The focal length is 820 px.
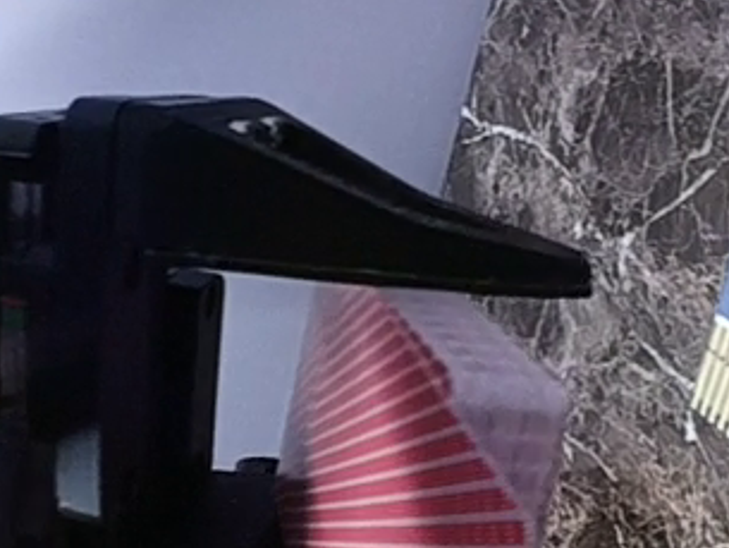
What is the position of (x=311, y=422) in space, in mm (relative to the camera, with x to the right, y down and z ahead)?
(-10, 28, 155)

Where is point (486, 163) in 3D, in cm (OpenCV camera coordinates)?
(7.4, -6.7, 49.1)

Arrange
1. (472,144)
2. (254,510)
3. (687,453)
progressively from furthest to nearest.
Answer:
(472,144), (687,453), (254,510)

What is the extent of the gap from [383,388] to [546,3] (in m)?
0.365

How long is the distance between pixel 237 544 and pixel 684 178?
0.221 metres

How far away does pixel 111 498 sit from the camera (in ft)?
0.424

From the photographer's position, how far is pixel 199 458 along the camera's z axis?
0.602 ft

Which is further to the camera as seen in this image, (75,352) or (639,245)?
(639,245)

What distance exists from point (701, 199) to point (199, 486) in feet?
0.681

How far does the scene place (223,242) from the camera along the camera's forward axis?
0.388 ft

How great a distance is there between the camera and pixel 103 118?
114 millimetres

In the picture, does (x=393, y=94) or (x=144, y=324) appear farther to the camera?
(x=393, y=94)

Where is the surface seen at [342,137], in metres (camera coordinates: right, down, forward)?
(-0.015, -0.096, 0.571)

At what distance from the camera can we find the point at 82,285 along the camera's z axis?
0.119 meters

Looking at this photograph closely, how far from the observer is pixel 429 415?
9.4cm

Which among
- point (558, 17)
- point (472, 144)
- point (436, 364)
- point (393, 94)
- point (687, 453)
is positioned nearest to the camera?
point (436, 364)

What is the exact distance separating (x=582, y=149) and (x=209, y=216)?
0.958 ft

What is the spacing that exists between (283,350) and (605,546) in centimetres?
37.2

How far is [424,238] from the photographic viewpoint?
126 millimetres

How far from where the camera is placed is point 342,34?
0.536 meters

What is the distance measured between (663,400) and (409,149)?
0.328 meters

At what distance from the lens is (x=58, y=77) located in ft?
1.690

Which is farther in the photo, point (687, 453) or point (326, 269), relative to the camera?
point (687, 453)
